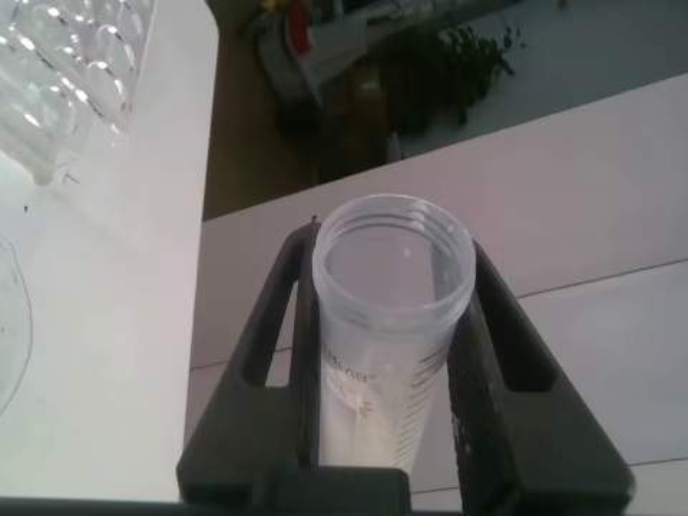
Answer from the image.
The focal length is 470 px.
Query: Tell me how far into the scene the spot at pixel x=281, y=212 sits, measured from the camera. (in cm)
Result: 121.8
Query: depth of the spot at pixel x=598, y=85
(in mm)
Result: 3675
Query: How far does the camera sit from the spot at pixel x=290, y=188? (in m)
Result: 3.131
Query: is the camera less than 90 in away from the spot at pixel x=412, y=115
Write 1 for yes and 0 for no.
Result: 0
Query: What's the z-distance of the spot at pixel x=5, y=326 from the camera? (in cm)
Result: 24.6
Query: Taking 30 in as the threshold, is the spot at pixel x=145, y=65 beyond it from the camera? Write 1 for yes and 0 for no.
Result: 0
